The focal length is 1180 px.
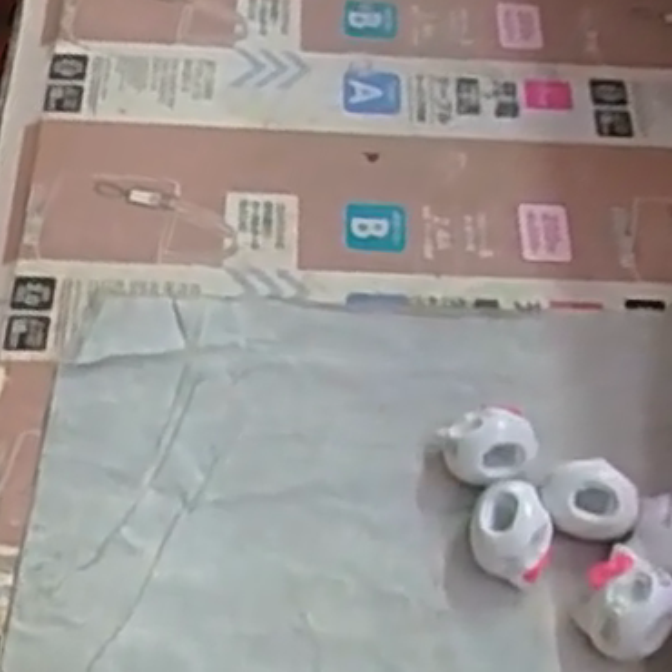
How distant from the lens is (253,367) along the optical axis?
0.353 m

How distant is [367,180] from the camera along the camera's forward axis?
398 millimetres

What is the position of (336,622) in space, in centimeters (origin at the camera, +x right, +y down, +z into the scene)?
(0.0, 7.6, 31.2)

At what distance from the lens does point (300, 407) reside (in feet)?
1.137

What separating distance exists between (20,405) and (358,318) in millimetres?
106

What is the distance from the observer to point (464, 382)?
0.354 m

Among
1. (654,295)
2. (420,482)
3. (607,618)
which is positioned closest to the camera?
(607,618)

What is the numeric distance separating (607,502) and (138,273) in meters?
0.159

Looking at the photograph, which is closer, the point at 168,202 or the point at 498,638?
the point at 498,638

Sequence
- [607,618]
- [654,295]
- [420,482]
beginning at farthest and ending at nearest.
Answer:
[654,295]
[420,482]
[607,618]

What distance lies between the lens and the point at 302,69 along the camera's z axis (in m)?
0.425

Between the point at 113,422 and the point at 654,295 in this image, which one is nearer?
the point at 113,422

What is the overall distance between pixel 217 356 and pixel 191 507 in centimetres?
5.0

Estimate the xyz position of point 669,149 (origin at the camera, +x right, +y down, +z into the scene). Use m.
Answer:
(0.116, -0.065, 0.415)

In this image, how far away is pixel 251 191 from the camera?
0.392 m

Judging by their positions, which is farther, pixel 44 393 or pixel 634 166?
pixel 634 166

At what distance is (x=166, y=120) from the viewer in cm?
40.9

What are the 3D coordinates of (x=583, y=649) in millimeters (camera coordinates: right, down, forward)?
(66, 83, 312)

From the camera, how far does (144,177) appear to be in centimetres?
39.2

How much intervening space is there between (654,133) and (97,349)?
8.22 inches

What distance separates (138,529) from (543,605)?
11.2cm

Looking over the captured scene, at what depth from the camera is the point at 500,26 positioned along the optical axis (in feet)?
1.445

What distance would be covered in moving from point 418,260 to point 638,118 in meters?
0.103
